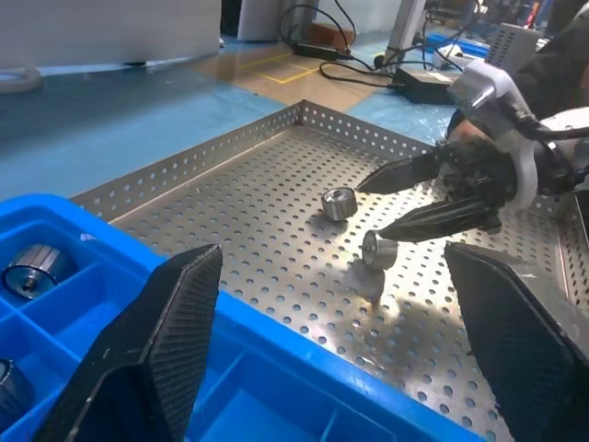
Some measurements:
the small shiny silver ribbed roller at x=338, y=202 - width (meters)	0.035
the shiny ribbed metal roller at x=41, y=266 z distance from camera (meters)	0.240
range to the small shiny silver ribbed roller at x=338, y=202 (meters)	0.376
